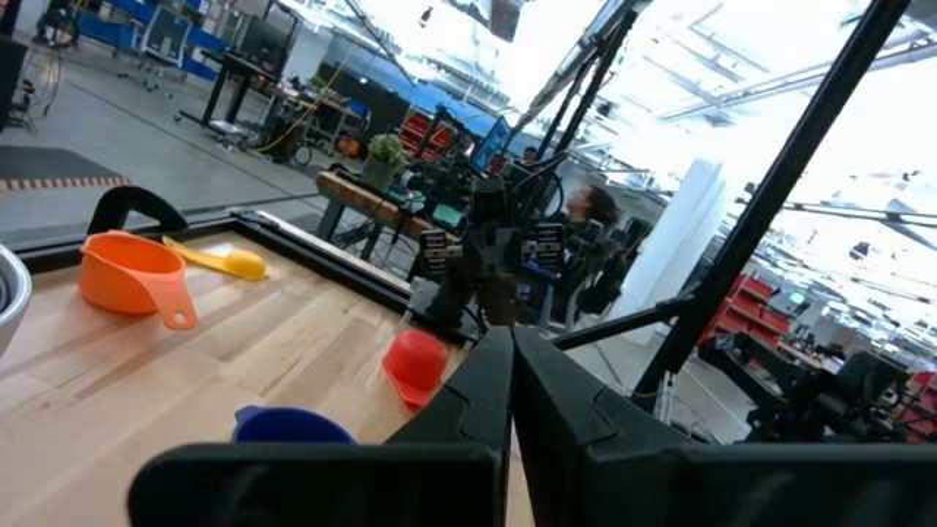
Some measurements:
Is the orange plastic measuring cup at pixel 132,273 within a radius of 20 inches around the gripper fingertips? Yes or no? Answer: Yes
Suppose you drive the end effector forward by 3 inches. Would you still come up short of the dark blue cup at pixel 281,423? Yes or no? Answer: Yes
Could you estimate how far the orange handle at pixel 167,286 is from the camera? Don't use digits. Answer: Sixteen inches
Shift the hand to face the dark blue cup at pixel 281,423: how much over and up or down? Don't use digits. Answer: Five inches left, six inches down
Checking alignment with the orange handle at pixel 167,286: does the arm go left or right? Answer: Left
